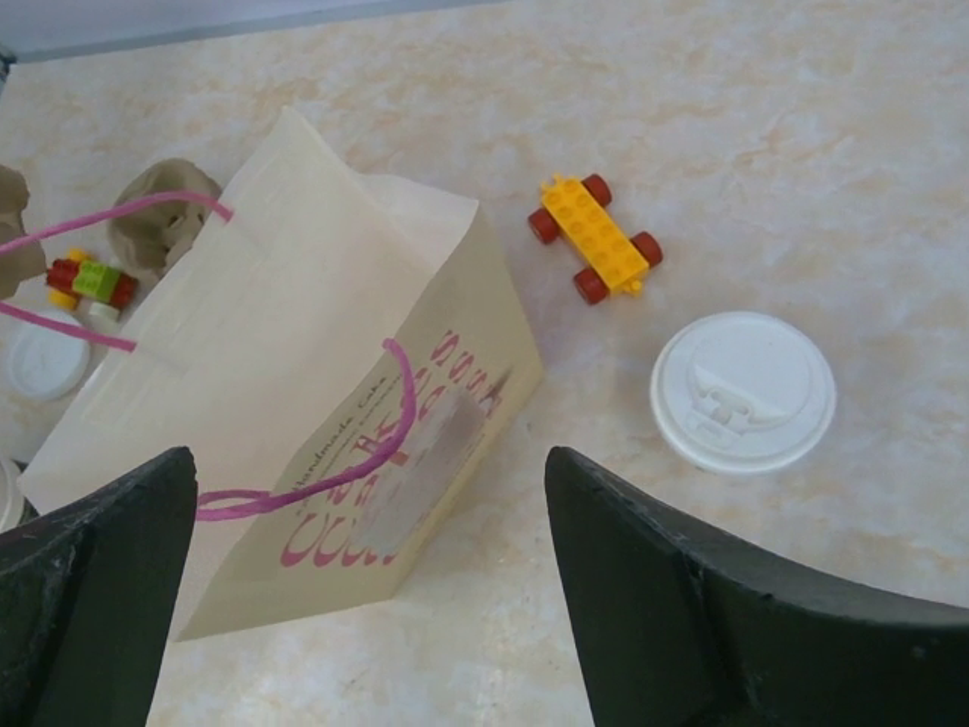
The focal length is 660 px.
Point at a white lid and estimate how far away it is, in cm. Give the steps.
Pixel: (742, 379)
Endpoints: (742, 312), (742, 473)
Apparent span = 473 - 312 = 161 px
Real span ≈ 8.6 cm
Distance = focal length · real span / apparent span = 660 · 8.6 / 161 = 35.3 cm
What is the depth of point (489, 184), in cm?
56.3
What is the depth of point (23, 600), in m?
0.076
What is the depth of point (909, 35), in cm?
47.7
